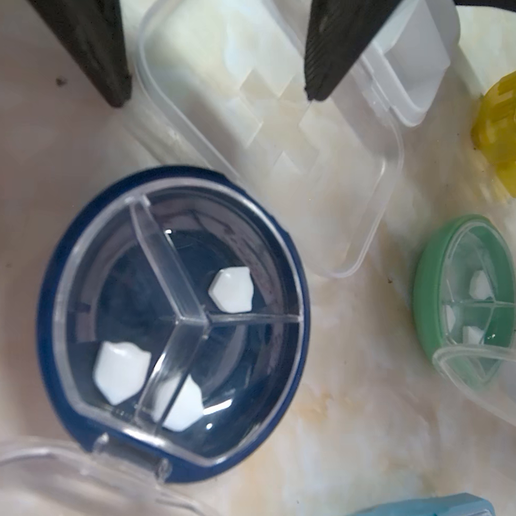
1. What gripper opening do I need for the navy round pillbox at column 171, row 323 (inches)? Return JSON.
{"result_in": 2.9}
